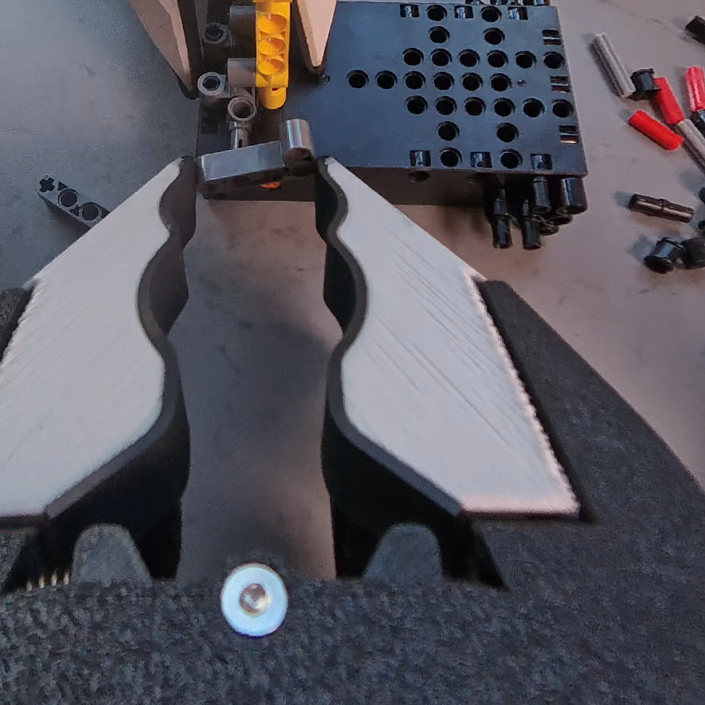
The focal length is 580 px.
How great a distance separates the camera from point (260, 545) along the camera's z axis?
0.157 metres

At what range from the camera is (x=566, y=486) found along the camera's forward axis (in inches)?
2.94

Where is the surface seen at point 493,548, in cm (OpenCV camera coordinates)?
(1.3, 1.8, 6.8)

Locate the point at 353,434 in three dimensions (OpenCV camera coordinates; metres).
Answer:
(-0.001, 0.009, 0.076)

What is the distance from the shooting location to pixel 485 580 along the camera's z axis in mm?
70

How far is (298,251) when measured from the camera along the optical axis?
0.557ft

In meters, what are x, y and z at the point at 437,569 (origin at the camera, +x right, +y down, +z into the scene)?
(0.007, 0.020, 0.066)

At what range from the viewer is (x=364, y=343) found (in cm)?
8.7

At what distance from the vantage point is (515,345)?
0.090 meters

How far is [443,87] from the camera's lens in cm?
16.2

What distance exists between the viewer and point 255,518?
158 mm

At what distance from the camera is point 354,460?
7.6 centimetres
